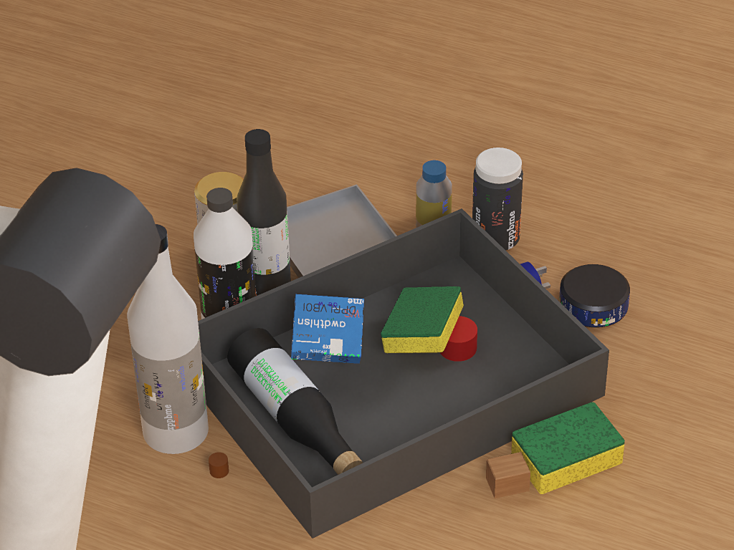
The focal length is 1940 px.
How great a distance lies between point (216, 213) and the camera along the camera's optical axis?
2.254 meters

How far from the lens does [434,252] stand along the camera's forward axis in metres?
2.419

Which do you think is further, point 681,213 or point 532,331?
point 681,213

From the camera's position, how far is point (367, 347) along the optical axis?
2.330m

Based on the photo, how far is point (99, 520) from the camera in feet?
7.016

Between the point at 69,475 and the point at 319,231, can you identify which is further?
the point at 319,231

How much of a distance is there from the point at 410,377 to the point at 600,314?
245 mm

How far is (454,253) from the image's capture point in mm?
2443

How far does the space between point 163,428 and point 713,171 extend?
0.851 meters

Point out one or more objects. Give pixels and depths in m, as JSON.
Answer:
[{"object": "cylinder", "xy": [461, 341], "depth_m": 2.292}, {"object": "box", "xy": [327, 329], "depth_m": 2.233}]

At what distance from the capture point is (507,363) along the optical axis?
2.307 meters

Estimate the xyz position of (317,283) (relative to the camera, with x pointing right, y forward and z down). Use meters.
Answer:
(-0.060, 2.332, 0.010)

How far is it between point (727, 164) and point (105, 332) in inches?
52.64

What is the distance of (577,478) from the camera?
7.109 feet

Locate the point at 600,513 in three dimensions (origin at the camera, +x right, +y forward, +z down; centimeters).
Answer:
(25.7, 213.6, 26.4)

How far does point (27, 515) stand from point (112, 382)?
672 mm

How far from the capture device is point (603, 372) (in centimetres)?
223.9

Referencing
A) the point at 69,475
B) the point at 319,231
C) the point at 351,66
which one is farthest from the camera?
the point at 351,66
